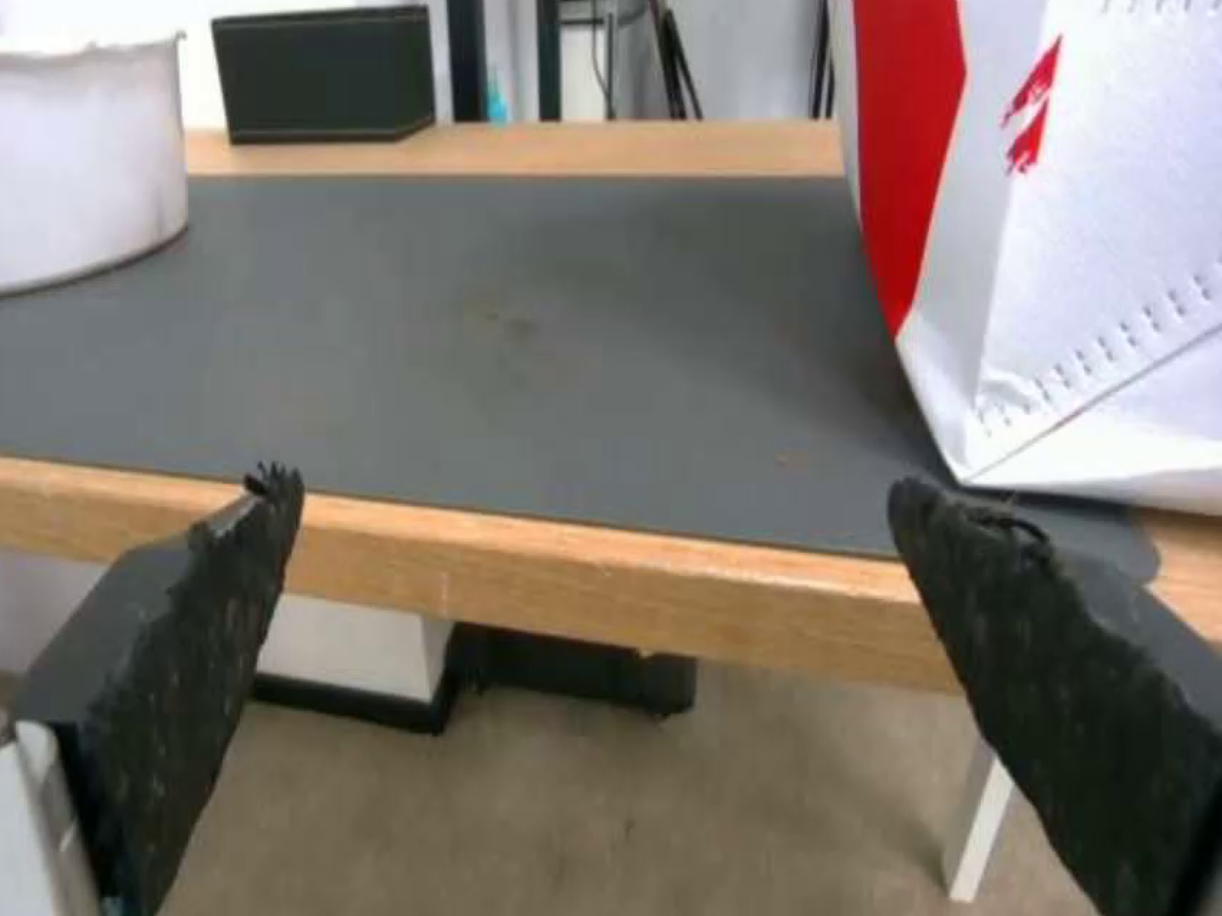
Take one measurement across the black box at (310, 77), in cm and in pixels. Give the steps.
True size ~ 22.2 cm
Edges: (221, 83), (431, 71)
Size in pixels = sqrt((431 - 221)**2 + (83 - 71)**2) = 210 px
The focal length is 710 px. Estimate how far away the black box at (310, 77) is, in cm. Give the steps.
Depth = focal length * true size / size in pixels = 710 * 22.2 / 210 = 75.1 cm
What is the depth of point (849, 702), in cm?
122.4
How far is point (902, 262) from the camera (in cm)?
21.9
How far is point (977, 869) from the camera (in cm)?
94.8
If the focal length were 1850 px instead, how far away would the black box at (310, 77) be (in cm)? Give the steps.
Depth = focal length * true size / size in pixels = 1850 * 22.2 / 210 = 195.6 cm
